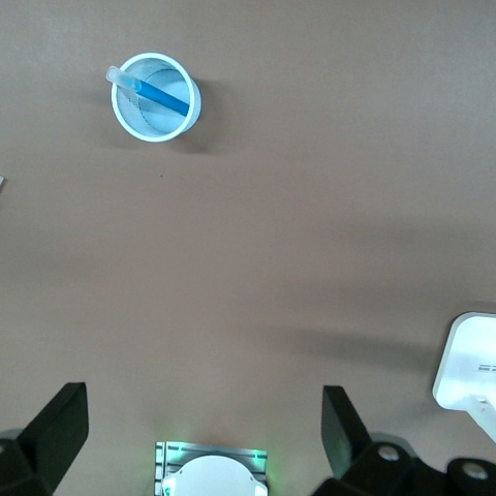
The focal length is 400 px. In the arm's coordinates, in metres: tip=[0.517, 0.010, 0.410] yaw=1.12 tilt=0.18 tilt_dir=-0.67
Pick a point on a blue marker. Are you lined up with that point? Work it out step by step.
Blue marker: pixel (152, 93)
Going straight down, the gripper lands at: (235, 208)
Gap right in the picture ≈ -0.090 m
Gap up in the picture ≈ 0.144 m
Picture right, in the arm's axes = (cos(yaw), sin(yaw)) = (cos(1.12), sin(1.12)) = (0.436, 0.900)
Picture up, in the arm's axes = (-sin(yaw), cos(yaw)) = (-0.900, 0.436)
Move = gap right · picture right + gap up · picture up = -0.090 · (0.436, 0.900) + 0.144 · (-0.900, 0.436) = (-0.169, -0.018) m
Target = tip + move = (0.517, 0.010) + (-0.169, -0.018) = (0.348, -0.008) m
Distance to move = √((-0.169)² + (-0.018)²) = 0.170 m
Lined up (within 0.02 m)? 0.170 ≥ 0.02, so no
